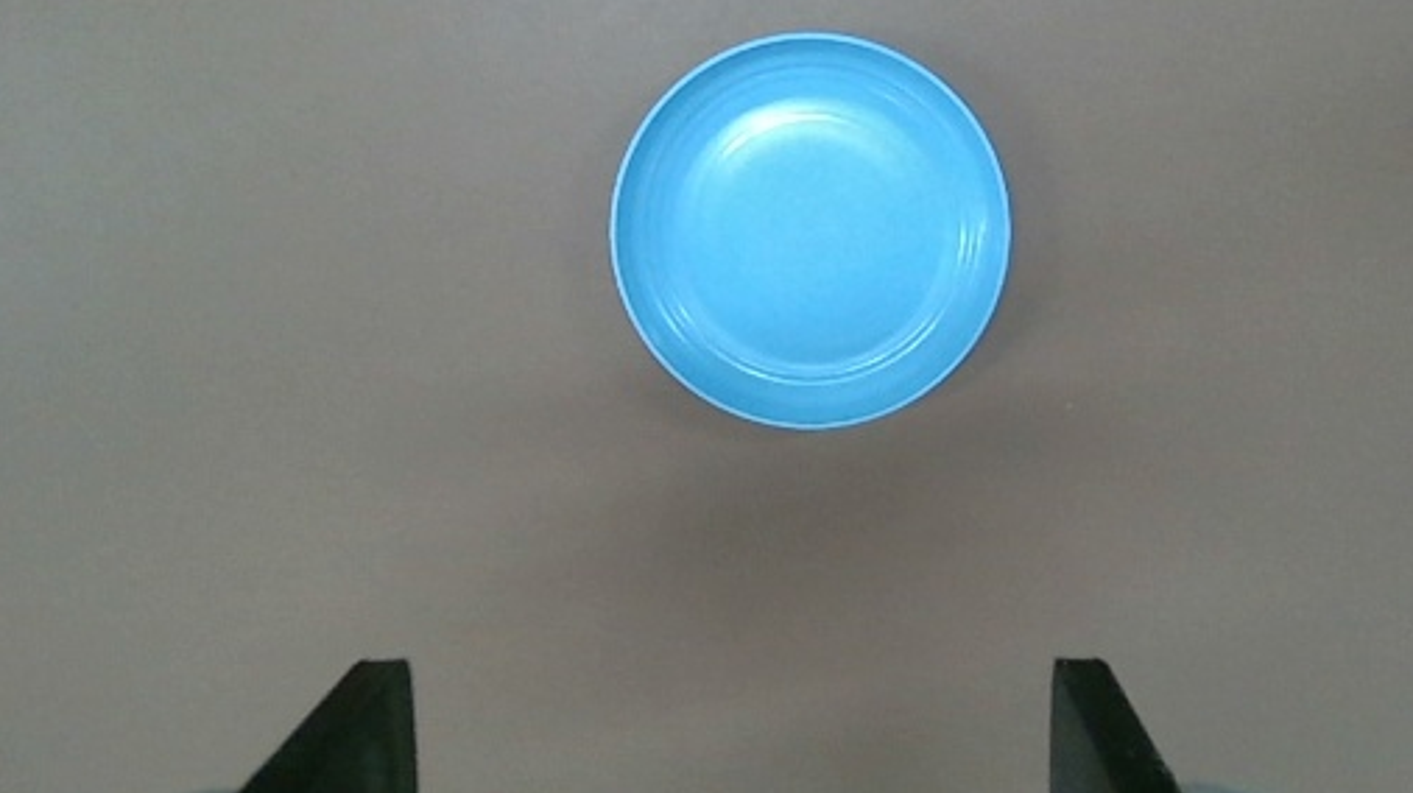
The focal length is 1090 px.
Edge to edge, how wide is the blue plate at (811,233)? 20 cm.
Estimate how far from the lens the blue plate at (811,233) is. 55 cm.
